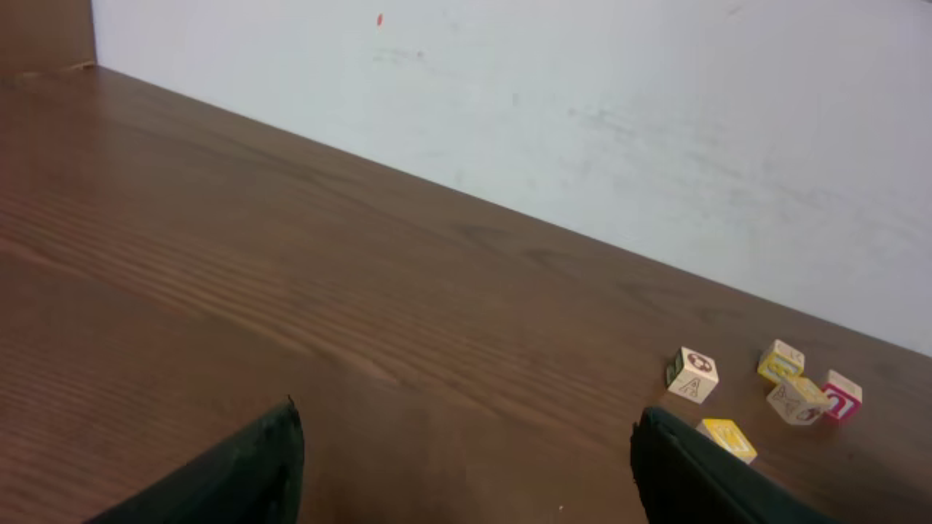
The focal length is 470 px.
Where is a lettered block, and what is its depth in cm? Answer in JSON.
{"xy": [690, 370], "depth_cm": 38.5}
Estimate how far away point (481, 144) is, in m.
0.574
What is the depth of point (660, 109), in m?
0.527
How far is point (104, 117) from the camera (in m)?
0.493
